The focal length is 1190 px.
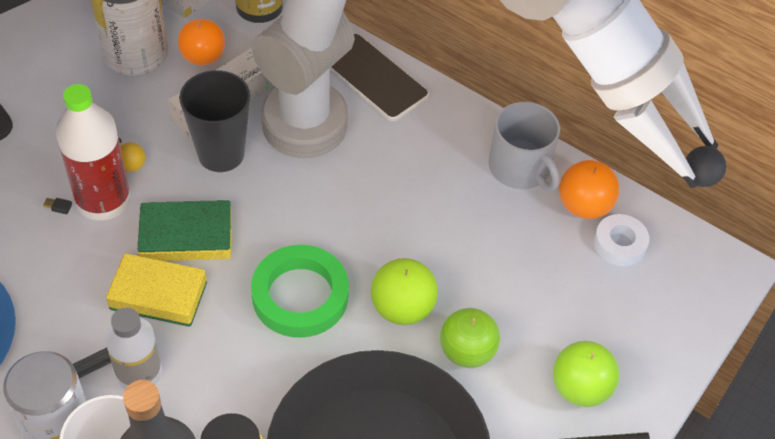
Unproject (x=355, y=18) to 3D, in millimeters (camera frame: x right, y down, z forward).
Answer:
(-54, -345, 2045)

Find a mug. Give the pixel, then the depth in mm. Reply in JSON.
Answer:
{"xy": [527, 134], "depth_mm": 1559}

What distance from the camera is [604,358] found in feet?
4.301

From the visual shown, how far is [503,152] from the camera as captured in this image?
1487 mm

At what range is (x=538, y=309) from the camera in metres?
1.422

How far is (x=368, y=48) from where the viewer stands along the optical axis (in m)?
1.649

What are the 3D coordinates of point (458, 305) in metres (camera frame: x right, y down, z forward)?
(0.085, 0.103, 1.420)

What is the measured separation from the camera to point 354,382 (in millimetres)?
1338

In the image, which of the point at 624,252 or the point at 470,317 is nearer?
the point at 470,317

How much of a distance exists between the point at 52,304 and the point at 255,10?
515 millimetres

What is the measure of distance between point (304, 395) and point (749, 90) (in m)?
0.754

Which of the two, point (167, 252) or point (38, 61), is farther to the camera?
point (38, 61)

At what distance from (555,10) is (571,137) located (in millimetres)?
908

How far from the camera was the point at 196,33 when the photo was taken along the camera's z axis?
5.197 feet

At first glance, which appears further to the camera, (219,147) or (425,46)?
(425,46)

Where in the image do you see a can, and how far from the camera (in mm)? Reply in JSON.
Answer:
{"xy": [42, 393], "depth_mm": 1208}

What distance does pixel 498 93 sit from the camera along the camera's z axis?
1.944m

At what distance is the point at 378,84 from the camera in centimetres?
161.0

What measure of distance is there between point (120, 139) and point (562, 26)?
0.702 meters
